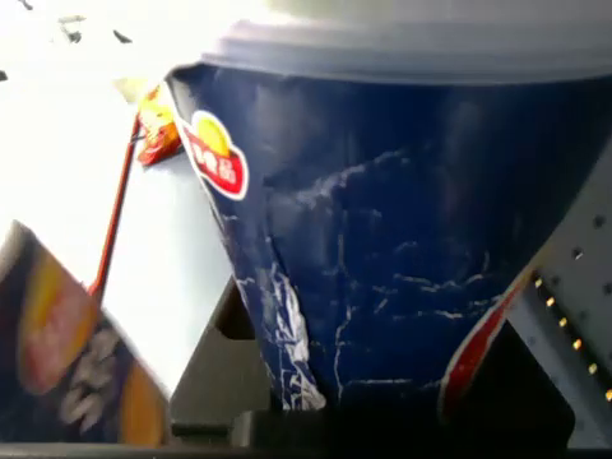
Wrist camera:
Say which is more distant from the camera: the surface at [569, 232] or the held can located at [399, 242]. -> the surface at [569, 232]
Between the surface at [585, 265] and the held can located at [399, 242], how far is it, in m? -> 0.221 metres
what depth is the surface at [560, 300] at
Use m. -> 0.246 metres
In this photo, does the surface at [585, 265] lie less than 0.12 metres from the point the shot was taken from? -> no
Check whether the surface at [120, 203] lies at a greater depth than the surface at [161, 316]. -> yes
